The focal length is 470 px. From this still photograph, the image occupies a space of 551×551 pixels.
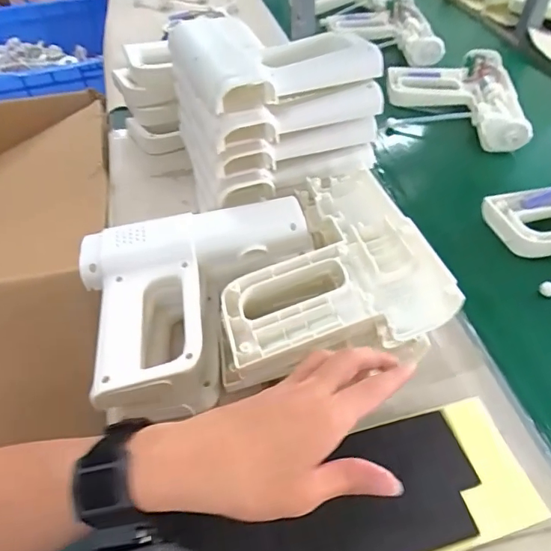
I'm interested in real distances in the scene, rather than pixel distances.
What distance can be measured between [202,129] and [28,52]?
2.946 ft

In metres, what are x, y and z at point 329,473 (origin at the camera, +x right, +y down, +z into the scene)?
(0.033, 0.119, 0.282)

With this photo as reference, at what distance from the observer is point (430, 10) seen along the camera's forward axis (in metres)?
1.04

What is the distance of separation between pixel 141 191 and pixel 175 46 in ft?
0.63

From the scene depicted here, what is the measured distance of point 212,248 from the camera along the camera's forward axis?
0.43 meters

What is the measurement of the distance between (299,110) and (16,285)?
355mm

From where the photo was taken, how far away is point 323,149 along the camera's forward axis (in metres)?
0.50

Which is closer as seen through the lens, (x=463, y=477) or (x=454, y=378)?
(x=463, y=477)

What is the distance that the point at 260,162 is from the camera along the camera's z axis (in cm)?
48.1

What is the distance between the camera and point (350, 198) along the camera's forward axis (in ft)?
1.62

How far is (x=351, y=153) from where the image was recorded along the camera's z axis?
507mm

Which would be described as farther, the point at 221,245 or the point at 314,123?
the point at 314,123

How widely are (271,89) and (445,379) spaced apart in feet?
1.01

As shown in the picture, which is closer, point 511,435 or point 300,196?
point 511,435

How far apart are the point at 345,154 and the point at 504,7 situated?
0.74 m

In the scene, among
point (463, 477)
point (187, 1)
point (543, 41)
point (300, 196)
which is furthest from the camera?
point (187, 1)

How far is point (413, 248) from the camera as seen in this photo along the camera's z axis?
0.41 metres

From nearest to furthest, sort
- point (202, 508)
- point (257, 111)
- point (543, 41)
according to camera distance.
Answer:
point (202, 508)
point (257, 111)
point (543, 41)

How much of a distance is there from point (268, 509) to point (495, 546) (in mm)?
182

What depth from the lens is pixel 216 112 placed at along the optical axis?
443 millimetres

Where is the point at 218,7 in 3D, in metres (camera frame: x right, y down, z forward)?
(-0.118, -0.549, 0.968)

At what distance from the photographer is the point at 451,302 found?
36.7 cm

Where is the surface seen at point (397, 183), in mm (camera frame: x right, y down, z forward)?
(206, -155, 797)
